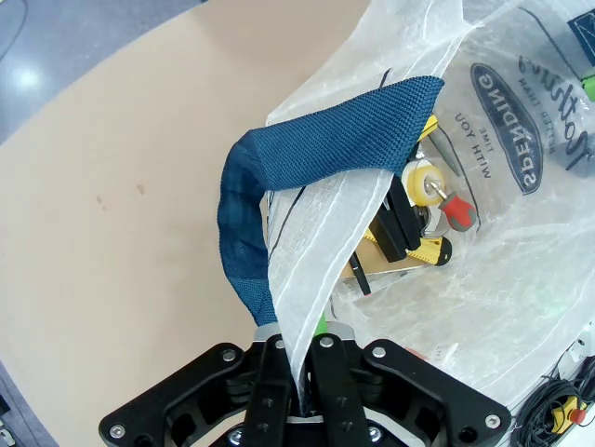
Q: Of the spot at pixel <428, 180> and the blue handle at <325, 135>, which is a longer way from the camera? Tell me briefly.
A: the spot at pixel <428, 180>
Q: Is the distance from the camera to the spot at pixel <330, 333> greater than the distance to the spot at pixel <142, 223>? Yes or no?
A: no
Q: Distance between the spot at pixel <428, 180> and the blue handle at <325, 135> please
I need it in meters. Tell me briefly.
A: Roughly 0.289 meters.
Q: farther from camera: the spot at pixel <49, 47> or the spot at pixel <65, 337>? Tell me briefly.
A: That's the spot at pixel <49, 47>.
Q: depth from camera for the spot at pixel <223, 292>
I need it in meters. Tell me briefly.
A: About 0.384 meters from the camera.
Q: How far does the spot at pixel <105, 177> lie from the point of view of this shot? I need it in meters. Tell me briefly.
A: It's roughly 0.373 meters from the lens.
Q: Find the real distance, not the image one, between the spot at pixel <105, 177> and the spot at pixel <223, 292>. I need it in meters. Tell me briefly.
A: ~0.207 meters
